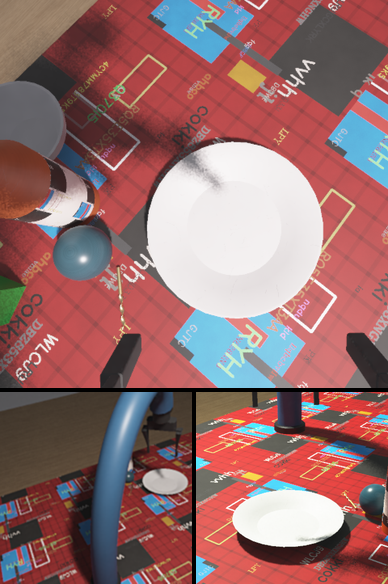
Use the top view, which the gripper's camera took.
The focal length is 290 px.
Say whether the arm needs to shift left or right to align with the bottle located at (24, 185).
left
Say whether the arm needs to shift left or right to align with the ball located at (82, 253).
left
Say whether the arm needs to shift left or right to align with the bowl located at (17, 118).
left
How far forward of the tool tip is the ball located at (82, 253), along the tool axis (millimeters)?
approximately 145 mm
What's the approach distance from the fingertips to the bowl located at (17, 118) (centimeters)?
approximately 23.9 cm
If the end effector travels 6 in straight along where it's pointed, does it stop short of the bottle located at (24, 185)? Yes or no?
no
